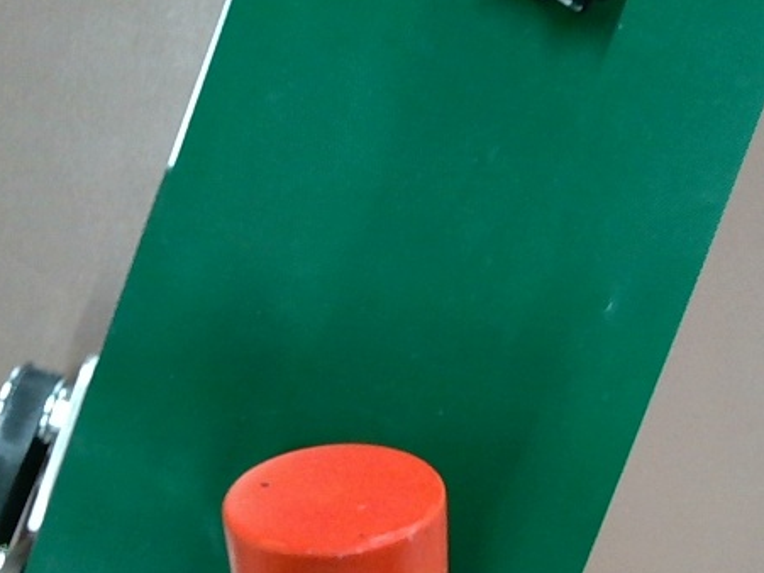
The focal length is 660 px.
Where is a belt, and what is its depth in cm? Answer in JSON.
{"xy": [487, 297], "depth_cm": 17.8}
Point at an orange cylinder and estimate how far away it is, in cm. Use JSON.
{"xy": [334, 551], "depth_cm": 11.3}
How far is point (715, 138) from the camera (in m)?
0.184
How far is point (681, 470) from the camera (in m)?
0.279
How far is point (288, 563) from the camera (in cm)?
11.5
